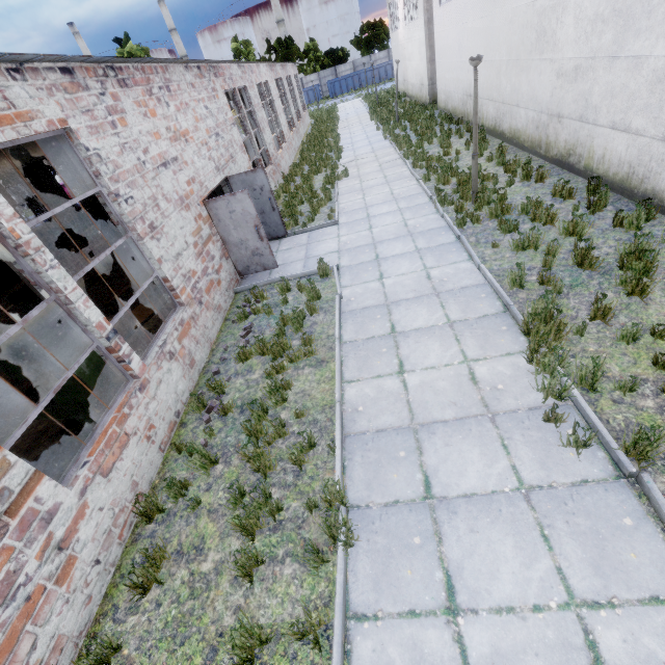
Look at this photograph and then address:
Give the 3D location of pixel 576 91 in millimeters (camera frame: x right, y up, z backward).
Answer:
(6315, 6234, -8617)

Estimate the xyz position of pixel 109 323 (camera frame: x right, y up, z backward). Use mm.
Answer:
(-3166, 125, -4723)

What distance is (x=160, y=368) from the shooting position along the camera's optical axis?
557cm

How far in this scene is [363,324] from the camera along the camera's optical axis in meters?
6.55

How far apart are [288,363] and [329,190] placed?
9.40 metres

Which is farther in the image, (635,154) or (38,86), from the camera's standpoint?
(635,154)

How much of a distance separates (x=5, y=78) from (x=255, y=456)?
5.45 meters

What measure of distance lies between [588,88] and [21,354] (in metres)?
12.9

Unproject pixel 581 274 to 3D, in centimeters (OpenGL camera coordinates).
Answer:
(453, 105, -605)

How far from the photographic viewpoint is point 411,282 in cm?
726

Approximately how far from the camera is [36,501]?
340 cm

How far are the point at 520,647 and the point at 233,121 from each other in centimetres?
1419

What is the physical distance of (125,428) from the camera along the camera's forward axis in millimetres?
4637

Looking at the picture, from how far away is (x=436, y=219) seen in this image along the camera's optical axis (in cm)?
933

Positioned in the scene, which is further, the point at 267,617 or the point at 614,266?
the point at 614,266

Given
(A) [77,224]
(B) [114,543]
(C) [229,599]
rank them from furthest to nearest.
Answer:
(A) [77,224]
(B) [114,543]
(C) [229,599]

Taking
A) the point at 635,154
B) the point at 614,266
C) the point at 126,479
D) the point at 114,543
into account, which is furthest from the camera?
the point at 635,154

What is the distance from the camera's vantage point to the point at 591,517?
3279 mm

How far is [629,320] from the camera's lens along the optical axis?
4.99 m

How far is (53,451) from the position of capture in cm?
585

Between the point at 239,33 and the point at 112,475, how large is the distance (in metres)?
101

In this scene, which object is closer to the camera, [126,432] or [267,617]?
[267,617]

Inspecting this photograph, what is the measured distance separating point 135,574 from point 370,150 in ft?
64.3
